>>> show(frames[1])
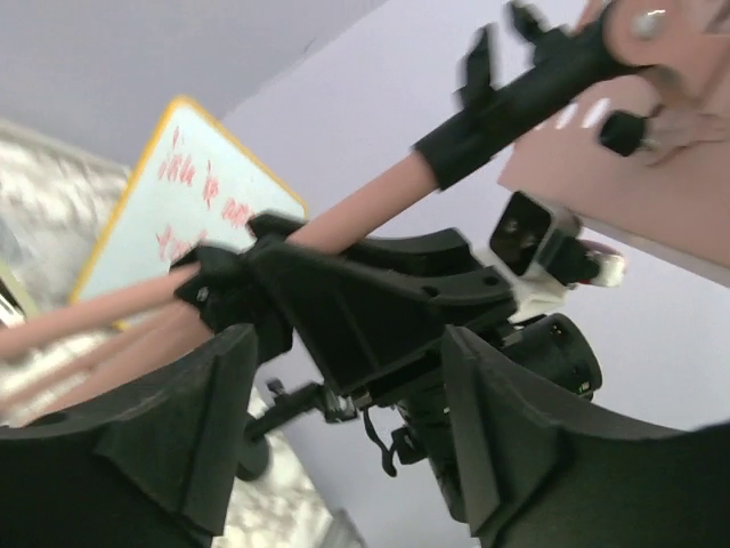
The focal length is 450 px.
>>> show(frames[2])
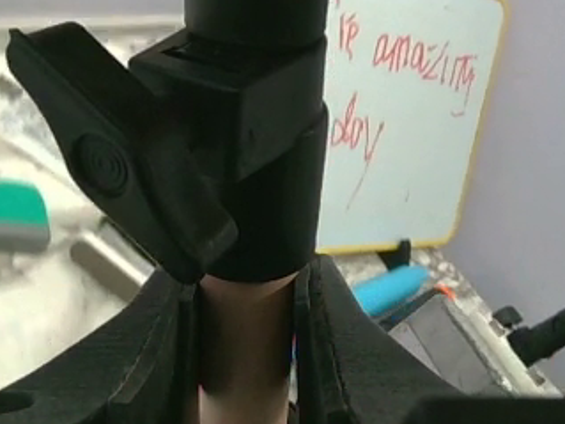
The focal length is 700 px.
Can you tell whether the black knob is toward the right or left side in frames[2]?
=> Left.
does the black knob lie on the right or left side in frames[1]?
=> Right.
